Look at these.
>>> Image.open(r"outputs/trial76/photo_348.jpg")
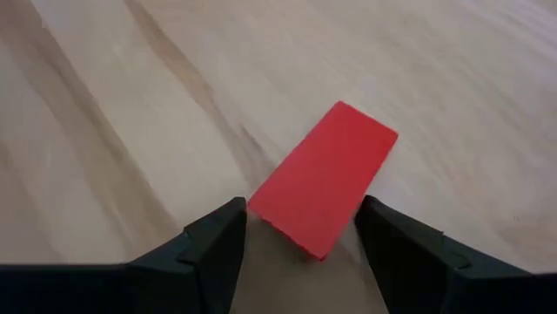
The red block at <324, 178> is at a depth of 95 mm.
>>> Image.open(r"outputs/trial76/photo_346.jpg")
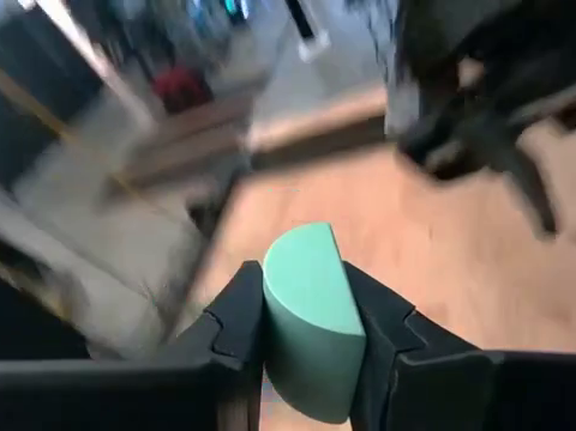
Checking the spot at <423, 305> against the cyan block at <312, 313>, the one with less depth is the cyan block at <312, 313>.
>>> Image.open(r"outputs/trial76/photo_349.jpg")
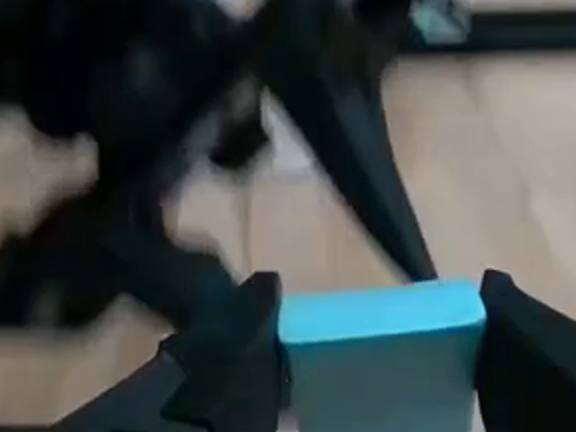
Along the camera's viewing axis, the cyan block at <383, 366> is 91 mm out.
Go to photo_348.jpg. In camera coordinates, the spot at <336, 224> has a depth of 88 mm.
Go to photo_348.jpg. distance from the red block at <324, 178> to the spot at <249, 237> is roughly 38 mm
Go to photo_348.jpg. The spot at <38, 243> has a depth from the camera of 116 mm.
